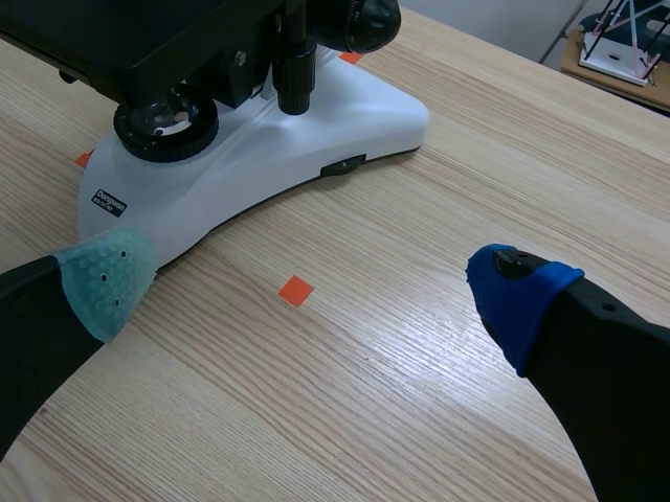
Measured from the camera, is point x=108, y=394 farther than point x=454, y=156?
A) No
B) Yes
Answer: A
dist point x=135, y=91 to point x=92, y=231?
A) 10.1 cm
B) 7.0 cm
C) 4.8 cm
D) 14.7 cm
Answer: D
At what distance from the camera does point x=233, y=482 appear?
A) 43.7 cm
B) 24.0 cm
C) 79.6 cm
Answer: B
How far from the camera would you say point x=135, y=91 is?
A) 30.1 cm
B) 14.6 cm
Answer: B
